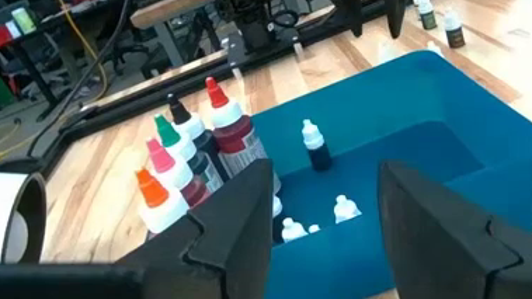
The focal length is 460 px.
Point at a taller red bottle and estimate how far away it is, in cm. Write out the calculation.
Location: (229, 118)
Edge pixels: (214, 130), (246, 115)
Apparent size = √((246 - 214)² + (130 - 115)²) = 35 px
Physical size ≈ 2.7 cm
Depth = focal length × physical size / apparent size = 460 × 2.7 / 35 = 35.5 cm
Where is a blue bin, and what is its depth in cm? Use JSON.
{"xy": [410, 113], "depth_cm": 42.8}
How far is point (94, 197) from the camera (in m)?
0.539
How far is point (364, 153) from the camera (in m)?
0.416
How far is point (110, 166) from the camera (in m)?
0.611
